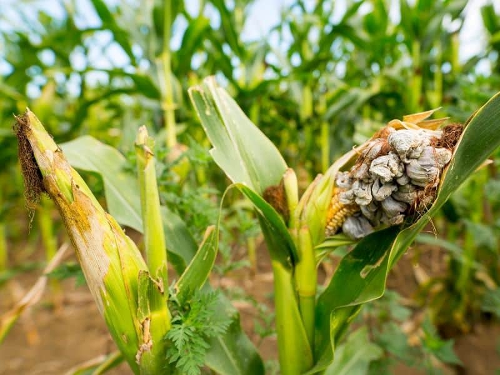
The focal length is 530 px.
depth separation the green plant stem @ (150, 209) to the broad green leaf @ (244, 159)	6 centimetres.
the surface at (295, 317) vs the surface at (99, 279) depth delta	6 centimetres.
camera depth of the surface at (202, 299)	39 centimetres.
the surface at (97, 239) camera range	36 centimetres.
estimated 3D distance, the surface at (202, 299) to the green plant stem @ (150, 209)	8 centimetres.
